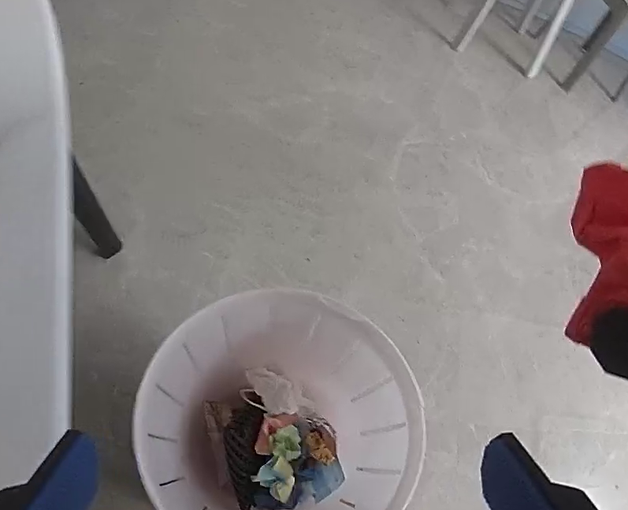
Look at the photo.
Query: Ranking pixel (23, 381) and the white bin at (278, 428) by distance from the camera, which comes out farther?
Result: the white bin at (278, 428)
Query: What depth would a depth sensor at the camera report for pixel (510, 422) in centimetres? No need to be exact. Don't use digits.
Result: ninety-five centimetres
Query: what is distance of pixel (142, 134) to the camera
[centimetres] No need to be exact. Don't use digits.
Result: one hundred nine centimetres
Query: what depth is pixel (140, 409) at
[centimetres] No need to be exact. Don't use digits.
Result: thirty-six centimetres
